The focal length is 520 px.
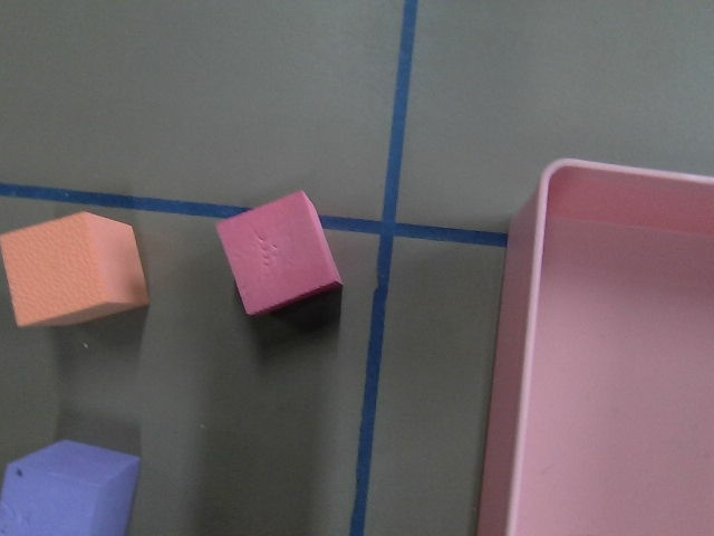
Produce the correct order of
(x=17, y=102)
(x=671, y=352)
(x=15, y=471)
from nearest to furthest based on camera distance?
(x=15, y=471)
(x=671, y=352)
(x=17, y=102)

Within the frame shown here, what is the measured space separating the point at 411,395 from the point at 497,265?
112 millimetres

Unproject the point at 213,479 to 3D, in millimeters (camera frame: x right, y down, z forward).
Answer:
(-104, 153, 371)

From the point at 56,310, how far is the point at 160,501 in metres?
0.16

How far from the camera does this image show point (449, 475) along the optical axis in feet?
1.19

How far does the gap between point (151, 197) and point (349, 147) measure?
0.15 m

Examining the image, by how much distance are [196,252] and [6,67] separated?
0.699 feet

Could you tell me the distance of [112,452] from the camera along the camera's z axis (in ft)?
1.22

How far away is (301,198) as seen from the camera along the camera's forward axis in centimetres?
32.4

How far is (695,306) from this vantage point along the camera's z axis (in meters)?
0.36

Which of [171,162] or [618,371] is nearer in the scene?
[618,371]

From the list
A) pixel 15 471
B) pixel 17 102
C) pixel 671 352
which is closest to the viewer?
pixel 15 471

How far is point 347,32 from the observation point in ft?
1.28

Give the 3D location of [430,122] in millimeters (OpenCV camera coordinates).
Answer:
(53, -107, 383)

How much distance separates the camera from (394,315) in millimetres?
373

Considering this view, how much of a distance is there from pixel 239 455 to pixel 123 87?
290 mm

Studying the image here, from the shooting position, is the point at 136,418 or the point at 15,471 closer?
the point at 15,471

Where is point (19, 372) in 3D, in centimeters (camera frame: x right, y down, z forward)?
(-25.3, 7.9, 38.3)

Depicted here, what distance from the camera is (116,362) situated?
0.38m

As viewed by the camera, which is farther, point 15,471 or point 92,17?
point 92,17

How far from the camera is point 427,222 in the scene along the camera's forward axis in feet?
1.24

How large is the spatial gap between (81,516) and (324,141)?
0.965 feet

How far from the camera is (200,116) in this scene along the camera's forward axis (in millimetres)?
391
